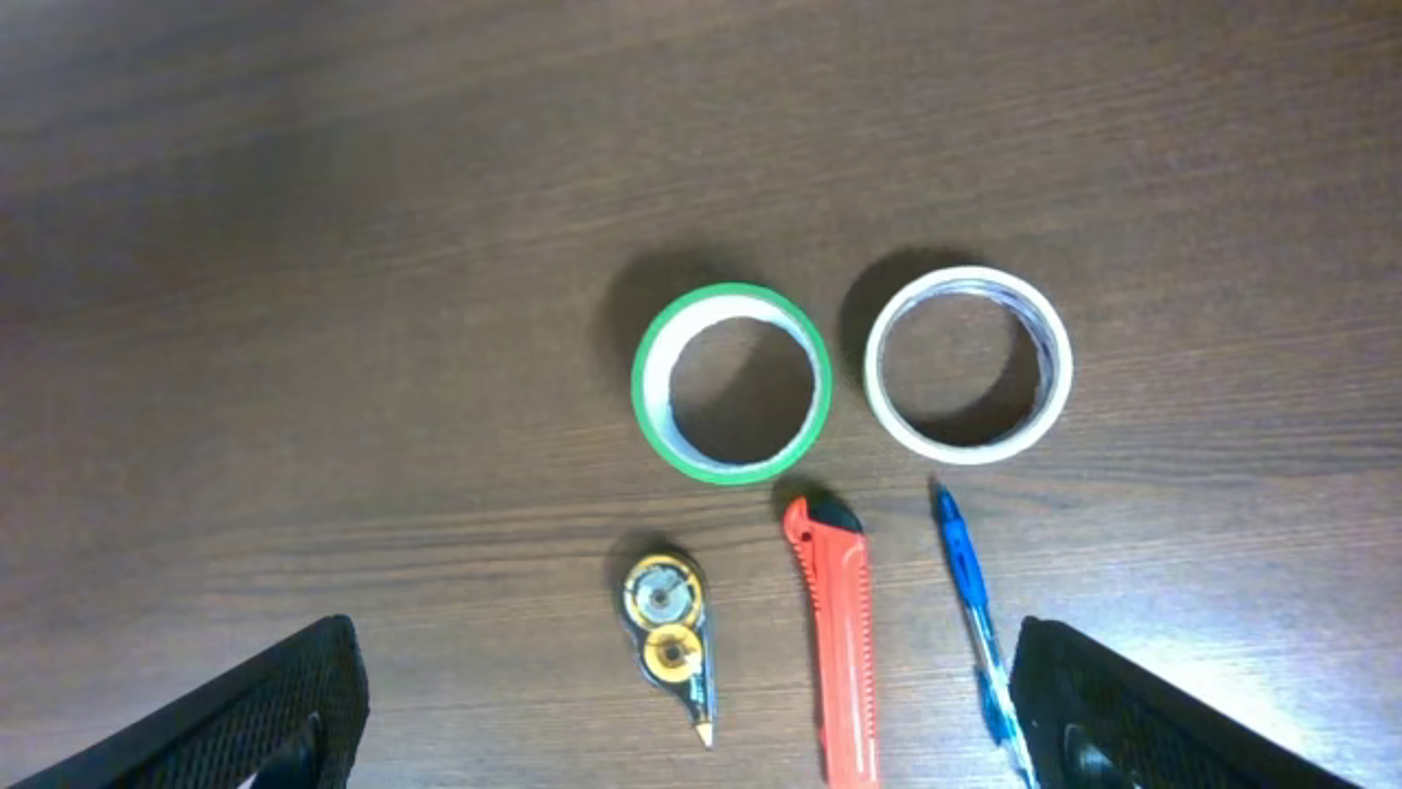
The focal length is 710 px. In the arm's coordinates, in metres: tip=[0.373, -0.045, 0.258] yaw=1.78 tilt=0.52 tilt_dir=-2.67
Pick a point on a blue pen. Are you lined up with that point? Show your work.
Blue pen: pixel (991, 689)
Spot straight below the gripper: (777, 500)
Offset right in the picture ≈ 0.100 m
Offset up in the picture ≈ -0.087 m
Picture right, in the arm's axes = (cos(yaw), sin(yaw)) = (cos(1.78), sin(1.78)) = (-0.208, 0.978)
Picture up, in the arm's axes = (-sin(yaw), cos(yaw)) = (-0.978, -0.208)
Move = offset right * picture right + offset up * picture up = 0.100 * (-0.208, 0.978) + (-0.087) * (-0.978, -0.208) = (0.064, 0.116) m
Target = tip + move = (0.373, -0.045) + (0.064, 0.116) = (0.437, 0.071) m
Length of the move = sqrt(0.064^2 + 0.116^2) = 0.132 m
Lined up (within 0.02 m)? 0.132 >= 0.02, so no
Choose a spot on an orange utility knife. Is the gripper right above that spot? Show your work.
Orange utility knife: pixel (824, 533)
Spot straight below the gripper: (777, 500)
Offset right in the picture ≈ 0.023 m
Offset up in the picture ≈ -0.014 m
Picture right, in the arm's axes = (cos(yaw), sin(yaw)) = (cos(1.78), sin(1.78)) = (-0.208, 0.978)
Picture up, in the arm's axes = (-sin(yaw), cos(yaw)) = (-0.978, -0.208)
Move = offset right * picture right + offset up * picture up = 0.023 * (-0.208, 0.978) + (-0.014) * (-0.978, -0.208) = (0.009, 0.025) m
Target = tip + move = (0.373, -0.045) + (0.009, 0.025) = (0.382, -0.020) m
Length of the move = sqrt(0.009^2 + 0.025^2) = 0.027 m
Lined up (within 0.02 m)? 0.027 >= 0.02, so no
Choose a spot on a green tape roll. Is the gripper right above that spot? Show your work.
Green tape roll: pixel (732, 299)
Spot straight below the gripper: (777, 500)
Offset right in the picture ≈ -0.018 m
Offset up in the picture ≈ 0.094 m
Picture right, in the arm's axes = (cos(yaw), sin(yaw)) = (cos(1.78), sin(1.78)) = (-0.208, 0.978)
Picture up, in the arm's axes = (-sin(yaw), cos(yaw)) = (-0.978, -0.208)
Move = offset right * picture right + offset up * picture up = -0.018 * (-0.208, 0.978) + 0.094 * (-0.978, -0.208) = (-0.088, -0.037) m
Target = tip + move = (0.373, -0.045) + (-0.088, -0.037) = (0.285, -0.082) m
Length of the move = sqrt((-0.088)^2 + (-0.037)^2) = 0.095 m
Lined up (within 0.02 m)? 0.095 >= 0.02, so no
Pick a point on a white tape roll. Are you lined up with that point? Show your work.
White tape roll: pixel (971, 281)
Spot straight below the gripper: (777, 500)
Offset right in the picture ≈ 0.092 m
Offset up in the picture ≈ 0.104 m
Picture right, in the arm's axes = (cos(yaw), sin(yaw)) = (cos(1.78), sin(1.78)) = (-0.208, 0.978)
Picture up, in the arm's axes = (-sin(yaw), cos(yaw)) = (-0.978, -0.208)
Move = offset right * picture right + offset up * picture up = 0.092 * (-0.208, 0.978) + 0.104 * (-0.978, -0.208) = (-0.121, 0.068) m
Target = tip + move = (0.373, -0.045) + (-0.121, 0.068) = (0.252, 0.023) m
Length of the move = sqrt((-0.121)^2 + 0.068^2) = 0.139 m
Lined up (within 0.02 m)? 0.139 >= 0.02, so no
